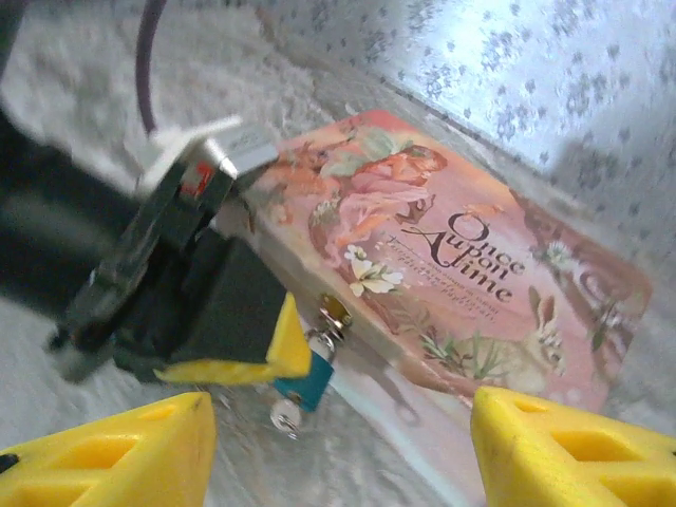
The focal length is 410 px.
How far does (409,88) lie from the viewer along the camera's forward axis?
0.552 metres

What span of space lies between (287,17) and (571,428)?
708mm

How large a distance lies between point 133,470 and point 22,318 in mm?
249

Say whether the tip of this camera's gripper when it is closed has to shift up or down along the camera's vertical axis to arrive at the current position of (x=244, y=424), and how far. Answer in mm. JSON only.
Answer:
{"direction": "down", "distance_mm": 62}

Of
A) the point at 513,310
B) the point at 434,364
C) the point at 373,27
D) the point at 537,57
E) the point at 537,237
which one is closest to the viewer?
the point at 434,364

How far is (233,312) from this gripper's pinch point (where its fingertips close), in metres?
0.078

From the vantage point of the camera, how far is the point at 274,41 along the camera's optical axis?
0.610 m

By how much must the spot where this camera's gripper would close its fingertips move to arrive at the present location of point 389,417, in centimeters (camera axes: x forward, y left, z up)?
(16.0, -2.9, -6.6)

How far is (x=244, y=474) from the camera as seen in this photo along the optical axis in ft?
0.712

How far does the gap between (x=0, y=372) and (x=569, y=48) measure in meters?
0.534

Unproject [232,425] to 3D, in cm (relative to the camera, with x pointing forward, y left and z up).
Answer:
(23.3, 6.1, -9.8)

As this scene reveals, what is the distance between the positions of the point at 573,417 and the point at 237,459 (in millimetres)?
194

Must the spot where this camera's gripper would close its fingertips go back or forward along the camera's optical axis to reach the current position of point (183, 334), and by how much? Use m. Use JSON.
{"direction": "forward", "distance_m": 0.053}

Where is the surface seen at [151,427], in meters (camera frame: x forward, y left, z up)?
(0.074, 0.034, -0.032)

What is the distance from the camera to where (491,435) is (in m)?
0.084

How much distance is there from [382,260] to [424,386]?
0.221 ft

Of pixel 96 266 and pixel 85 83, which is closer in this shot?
pixel 96 266

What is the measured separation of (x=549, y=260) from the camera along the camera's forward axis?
24.7 cm

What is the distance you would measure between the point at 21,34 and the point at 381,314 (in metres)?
0.561

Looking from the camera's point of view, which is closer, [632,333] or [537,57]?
[632,333]

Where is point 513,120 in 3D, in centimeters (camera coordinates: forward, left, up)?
(47.8, -20.2, 15.4)

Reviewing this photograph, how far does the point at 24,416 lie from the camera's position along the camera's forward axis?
0.704 ft

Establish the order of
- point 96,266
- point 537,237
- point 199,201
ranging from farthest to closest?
point 537,237 > point 199,201 > point 96,266

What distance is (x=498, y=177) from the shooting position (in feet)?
1.485

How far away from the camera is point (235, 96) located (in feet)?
1.566

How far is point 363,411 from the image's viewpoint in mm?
254

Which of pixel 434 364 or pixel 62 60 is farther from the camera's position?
pixel 62 60
